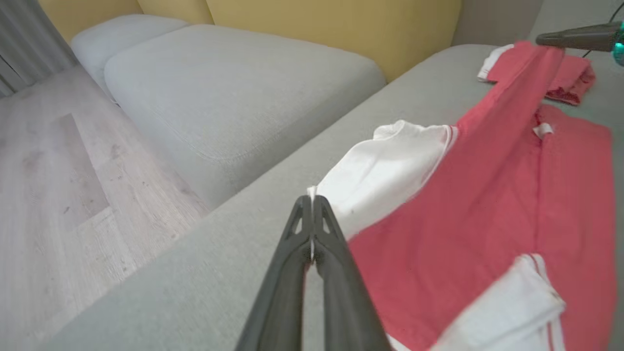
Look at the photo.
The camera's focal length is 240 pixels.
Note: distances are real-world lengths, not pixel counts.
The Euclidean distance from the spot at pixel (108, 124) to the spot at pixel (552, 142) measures 185.7 centimetres.
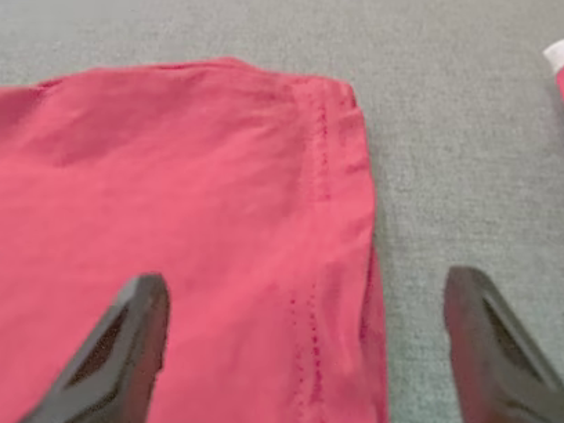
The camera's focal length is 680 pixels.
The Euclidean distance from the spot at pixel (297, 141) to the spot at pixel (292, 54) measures 7.5 centimetres.
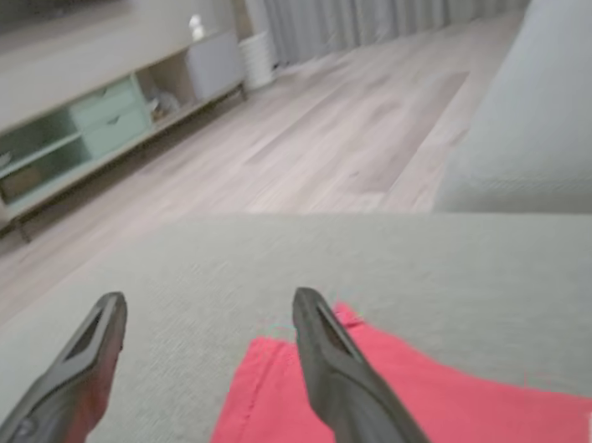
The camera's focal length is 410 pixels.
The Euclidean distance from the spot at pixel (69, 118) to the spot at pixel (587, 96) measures 204.1 centimetres.
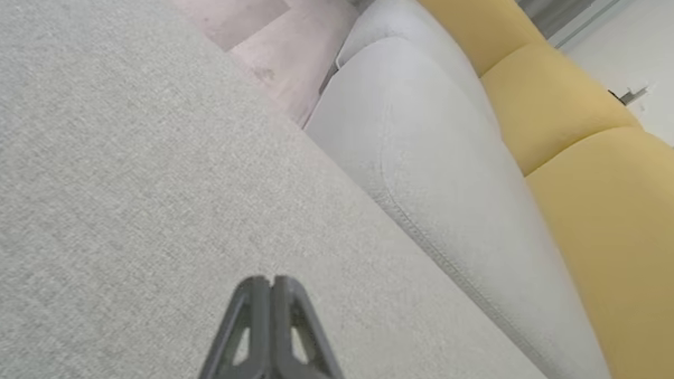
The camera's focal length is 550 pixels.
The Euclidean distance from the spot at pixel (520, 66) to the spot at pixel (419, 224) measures 216.9 centimetres.
